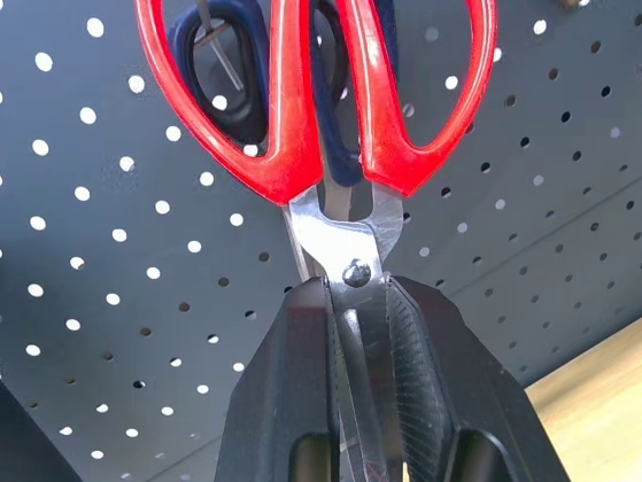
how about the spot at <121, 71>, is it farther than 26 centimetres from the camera no
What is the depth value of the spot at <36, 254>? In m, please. roughly 0.184 metres
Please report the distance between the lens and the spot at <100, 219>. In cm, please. roughly 18.4 centimetres
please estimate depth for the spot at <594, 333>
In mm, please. roughly 299 millimetres
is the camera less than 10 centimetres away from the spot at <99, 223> no
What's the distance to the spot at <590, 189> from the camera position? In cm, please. roughly 24.6 centimetres
